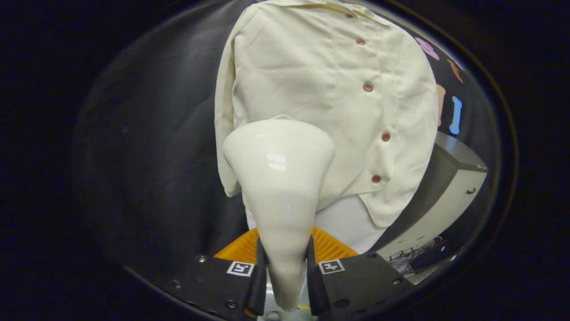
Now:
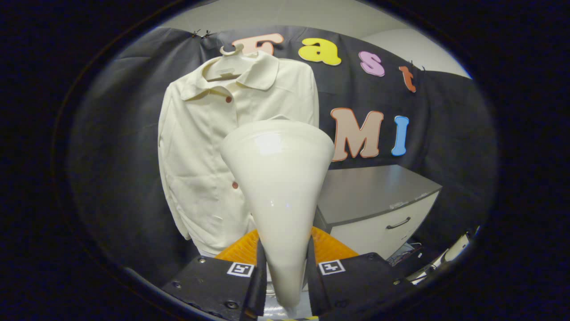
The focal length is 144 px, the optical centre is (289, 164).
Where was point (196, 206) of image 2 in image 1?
[275, 115]
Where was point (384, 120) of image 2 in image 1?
[446, 95]
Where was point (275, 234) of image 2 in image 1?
moved
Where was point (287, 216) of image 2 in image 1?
moved
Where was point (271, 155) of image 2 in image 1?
moved
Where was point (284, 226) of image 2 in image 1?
moved
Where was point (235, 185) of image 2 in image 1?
[365, 86]
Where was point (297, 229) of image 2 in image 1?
moved
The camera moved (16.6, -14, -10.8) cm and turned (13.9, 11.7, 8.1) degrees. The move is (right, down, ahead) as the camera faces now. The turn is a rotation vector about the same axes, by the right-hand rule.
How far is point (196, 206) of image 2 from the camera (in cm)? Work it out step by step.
In image 1: (275, 115)
Lens distortion: too large to triangulate
Depth by eye ≈ 28.2 cm
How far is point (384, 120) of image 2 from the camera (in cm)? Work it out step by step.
In image 1: (446, 95)
Lens distortion: too large to triangulate
Depth by eye ≈ 65.6 cm
